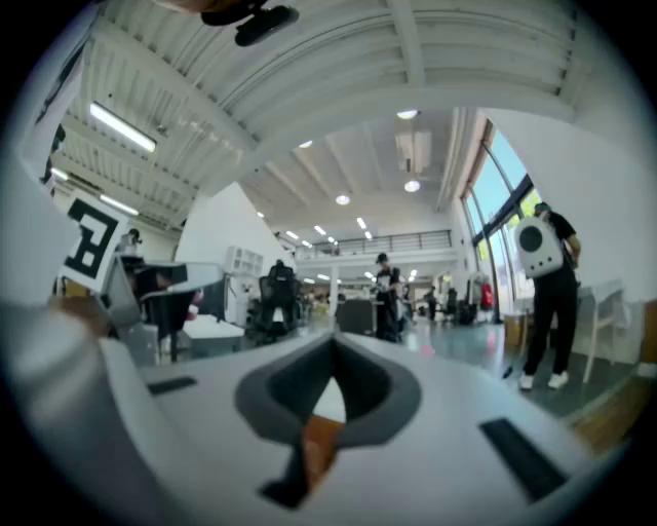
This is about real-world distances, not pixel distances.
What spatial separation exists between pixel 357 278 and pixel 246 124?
7.299 m

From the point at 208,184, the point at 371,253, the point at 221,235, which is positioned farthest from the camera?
the point at 371,253

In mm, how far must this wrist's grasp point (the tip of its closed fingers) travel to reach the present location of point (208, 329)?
1386

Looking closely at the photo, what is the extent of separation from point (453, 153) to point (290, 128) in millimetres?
4641

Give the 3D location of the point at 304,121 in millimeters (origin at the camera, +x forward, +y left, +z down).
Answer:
(1231, 292, -1369)

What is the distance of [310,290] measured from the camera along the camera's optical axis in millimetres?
7809

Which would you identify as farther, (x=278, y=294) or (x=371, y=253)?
(x=371, y=253)

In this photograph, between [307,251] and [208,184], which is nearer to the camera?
[208,184]

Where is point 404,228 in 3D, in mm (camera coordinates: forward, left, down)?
(6165, -3030, -1284)

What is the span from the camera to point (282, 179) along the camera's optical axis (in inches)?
249.55

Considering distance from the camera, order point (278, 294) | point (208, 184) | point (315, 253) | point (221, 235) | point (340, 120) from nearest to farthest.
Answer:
point (340, 120), point (278, 294), point (208, 184), point (221, 235), point (315, 253)

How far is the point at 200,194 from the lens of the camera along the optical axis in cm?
234.2

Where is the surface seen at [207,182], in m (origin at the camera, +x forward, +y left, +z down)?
(2.113, 2.215, -1.347)

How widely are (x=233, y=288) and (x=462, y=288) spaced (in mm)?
6621

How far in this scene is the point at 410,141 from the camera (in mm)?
3612

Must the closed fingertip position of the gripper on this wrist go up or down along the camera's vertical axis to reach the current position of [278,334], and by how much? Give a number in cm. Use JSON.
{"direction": "down", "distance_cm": 86.1}

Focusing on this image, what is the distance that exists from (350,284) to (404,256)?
315.4 cm

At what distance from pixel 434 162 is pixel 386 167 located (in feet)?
6.098

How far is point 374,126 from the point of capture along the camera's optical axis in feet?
12.941

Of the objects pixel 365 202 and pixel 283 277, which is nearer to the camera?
pixel 283 277

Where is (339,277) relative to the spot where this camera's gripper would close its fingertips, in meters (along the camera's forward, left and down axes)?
(7.752, -0.298, 0.927)

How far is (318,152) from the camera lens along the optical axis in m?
5.300

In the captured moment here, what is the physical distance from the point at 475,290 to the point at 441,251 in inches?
93.50

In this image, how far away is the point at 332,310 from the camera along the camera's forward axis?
6913mm

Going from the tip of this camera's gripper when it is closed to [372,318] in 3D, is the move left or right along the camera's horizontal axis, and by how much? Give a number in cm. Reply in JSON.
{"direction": "right", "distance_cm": 42.1}

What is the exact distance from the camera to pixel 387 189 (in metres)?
6.587

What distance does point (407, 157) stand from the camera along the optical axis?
3.844 m
